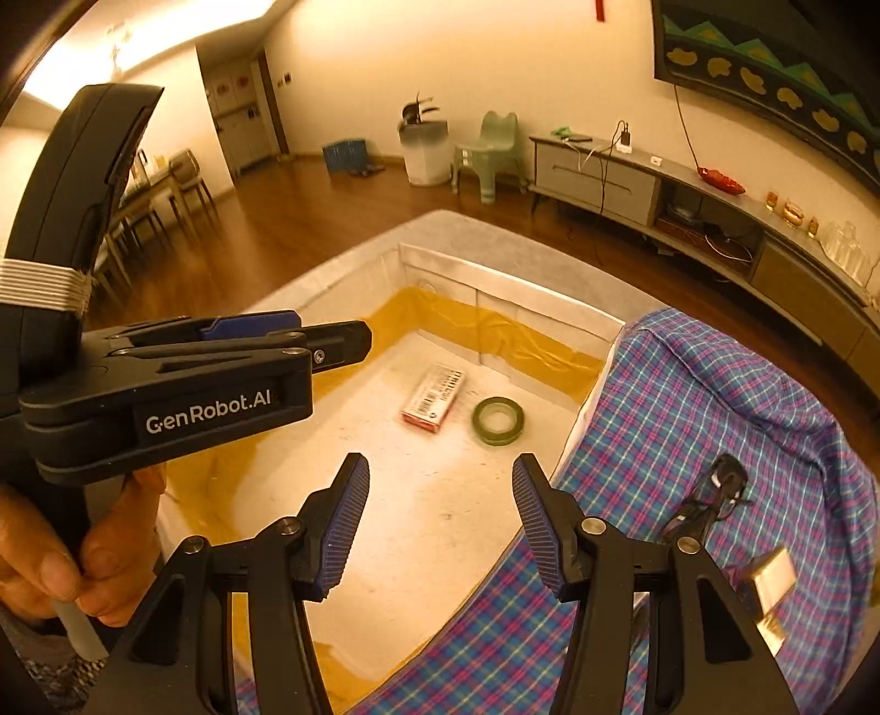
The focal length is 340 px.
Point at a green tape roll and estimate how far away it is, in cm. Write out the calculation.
Location: (496, 438)
Edges: (472, 421), (524, 421)
Span in the image = 524 - 472 = 52 px
True span: about 4.7 cm
Depth = focal length * true span / span in the image = 340 * 4.7 / 52 = 30.7 cm
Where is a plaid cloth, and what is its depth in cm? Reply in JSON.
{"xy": [686, 395], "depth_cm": 29.8}
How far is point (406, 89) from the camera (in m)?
1.85
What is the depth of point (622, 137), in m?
1.06
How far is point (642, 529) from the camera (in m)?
0.22
